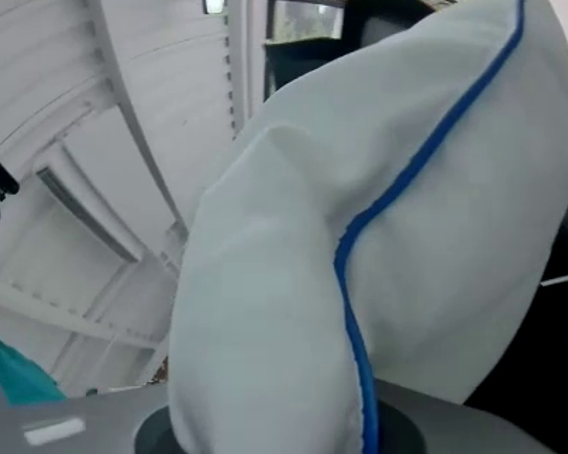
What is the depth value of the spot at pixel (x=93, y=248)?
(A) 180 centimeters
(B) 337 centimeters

A

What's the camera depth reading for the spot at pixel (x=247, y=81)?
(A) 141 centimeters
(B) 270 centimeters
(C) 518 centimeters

B

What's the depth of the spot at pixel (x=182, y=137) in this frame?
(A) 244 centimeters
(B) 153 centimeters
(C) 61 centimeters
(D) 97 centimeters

A

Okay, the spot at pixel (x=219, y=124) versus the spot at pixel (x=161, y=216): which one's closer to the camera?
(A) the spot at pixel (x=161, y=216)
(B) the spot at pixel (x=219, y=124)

A

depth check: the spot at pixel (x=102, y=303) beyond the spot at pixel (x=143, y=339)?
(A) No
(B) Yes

A

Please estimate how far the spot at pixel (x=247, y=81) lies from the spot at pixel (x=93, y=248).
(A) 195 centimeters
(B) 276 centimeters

B

